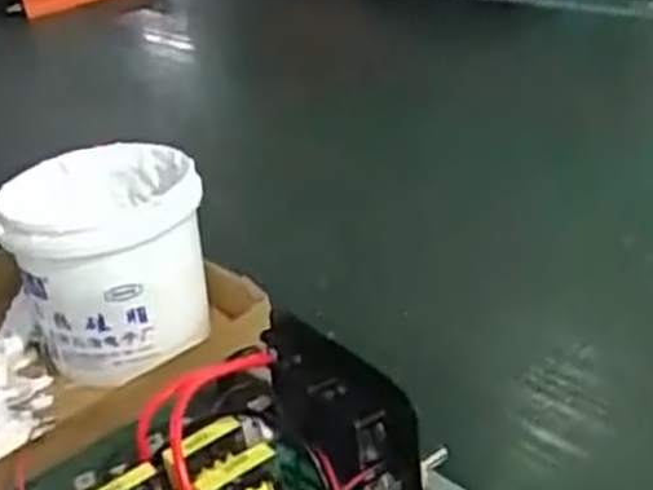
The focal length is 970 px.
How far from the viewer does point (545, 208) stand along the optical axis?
1.641 m

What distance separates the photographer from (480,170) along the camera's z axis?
65.65 inches

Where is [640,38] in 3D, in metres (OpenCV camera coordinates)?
(0.438, -0.288, 1.339)

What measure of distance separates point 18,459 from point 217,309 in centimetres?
18.0

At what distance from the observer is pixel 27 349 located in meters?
0.667

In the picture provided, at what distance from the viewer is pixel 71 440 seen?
1.799 feet

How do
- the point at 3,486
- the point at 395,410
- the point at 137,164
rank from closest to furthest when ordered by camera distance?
the point at 395,410
the point at 3,486
the point at 137,164

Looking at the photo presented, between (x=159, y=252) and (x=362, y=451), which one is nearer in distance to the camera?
(x=362, y=451)

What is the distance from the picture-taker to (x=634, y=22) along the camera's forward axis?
1306mm

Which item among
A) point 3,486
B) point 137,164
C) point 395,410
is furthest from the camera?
point 137,164

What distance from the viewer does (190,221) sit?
1.951 feet

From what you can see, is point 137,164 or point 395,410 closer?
point 395,410

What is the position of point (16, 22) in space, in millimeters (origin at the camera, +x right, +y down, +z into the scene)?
(-557, -399, 1732)

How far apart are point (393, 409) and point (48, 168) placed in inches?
12.87

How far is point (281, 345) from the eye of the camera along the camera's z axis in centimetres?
54.2

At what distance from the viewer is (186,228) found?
0.595 meters

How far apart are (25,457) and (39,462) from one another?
1.0 centimetres

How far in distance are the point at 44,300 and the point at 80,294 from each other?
1.14 inches

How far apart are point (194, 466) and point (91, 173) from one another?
0.277m

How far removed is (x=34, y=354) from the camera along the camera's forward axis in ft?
2.176

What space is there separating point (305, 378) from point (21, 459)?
163mm

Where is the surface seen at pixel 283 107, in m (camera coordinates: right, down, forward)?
(-0.052, -0.167, 1.177)
